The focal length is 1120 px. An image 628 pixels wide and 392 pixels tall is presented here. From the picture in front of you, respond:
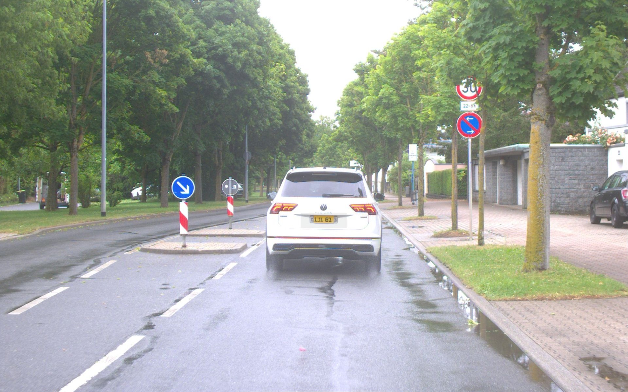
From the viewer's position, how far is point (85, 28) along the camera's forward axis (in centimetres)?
3498

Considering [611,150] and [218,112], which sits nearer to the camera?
[611,150]

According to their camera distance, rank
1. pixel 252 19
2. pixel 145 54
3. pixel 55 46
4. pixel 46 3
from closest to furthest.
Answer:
pixel 46 3 → pixel 55 46 → pixel 145 54 → pixel 252 19

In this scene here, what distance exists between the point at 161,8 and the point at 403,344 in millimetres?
31448

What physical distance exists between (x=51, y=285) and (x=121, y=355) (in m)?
5.83

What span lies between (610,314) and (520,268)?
3.87 meters

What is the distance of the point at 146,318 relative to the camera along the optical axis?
38.6 feet

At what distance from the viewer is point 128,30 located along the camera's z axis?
4443 cm

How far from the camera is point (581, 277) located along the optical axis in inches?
570

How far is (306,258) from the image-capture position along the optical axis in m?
16.8

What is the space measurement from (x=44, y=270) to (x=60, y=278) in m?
1.07

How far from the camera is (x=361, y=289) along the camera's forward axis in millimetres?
14740

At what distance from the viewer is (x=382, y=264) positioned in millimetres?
16760

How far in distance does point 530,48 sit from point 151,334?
6977 mm

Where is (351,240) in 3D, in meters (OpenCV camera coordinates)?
(0.57, 0.71, 16.33)

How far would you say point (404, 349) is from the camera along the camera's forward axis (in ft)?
32.3

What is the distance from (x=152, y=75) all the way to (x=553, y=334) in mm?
33568

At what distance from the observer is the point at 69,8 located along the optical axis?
3079cm

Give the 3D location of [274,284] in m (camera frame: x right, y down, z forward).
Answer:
(-0.54, 1.33, 16.27)

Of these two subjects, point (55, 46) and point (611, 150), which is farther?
point (611, 150)

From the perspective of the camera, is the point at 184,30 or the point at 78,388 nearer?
the point at 78,388

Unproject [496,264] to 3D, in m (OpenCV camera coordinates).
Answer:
(2.84, 1.12, 17.28)

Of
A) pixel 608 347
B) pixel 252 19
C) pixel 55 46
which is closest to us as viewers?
pixel 608 347
